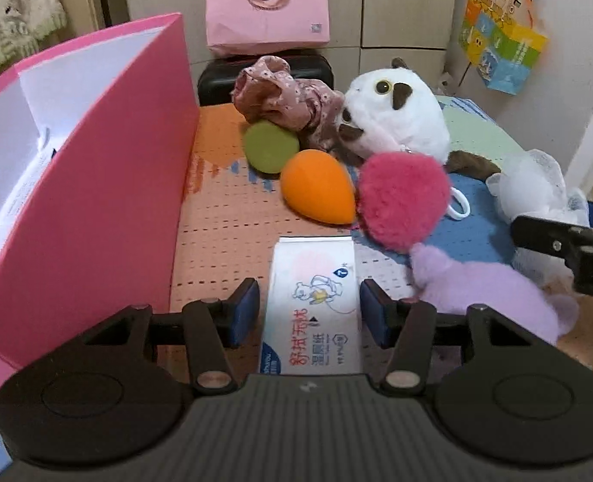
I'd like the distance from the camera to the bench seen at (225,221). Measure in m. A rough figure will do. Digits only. 0.21
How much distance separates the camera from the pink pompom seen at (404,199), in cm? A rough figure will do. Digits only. 17
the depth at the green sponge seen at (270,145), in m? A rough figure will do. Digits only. 0.21
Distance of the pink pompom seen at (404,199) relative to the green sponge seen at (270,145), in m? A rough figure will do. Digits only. 0.10
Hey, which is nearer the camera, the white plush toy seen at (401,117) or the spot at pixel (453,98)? white plush toy seen at (401,117)
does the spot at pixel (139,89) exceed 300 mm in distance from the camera No
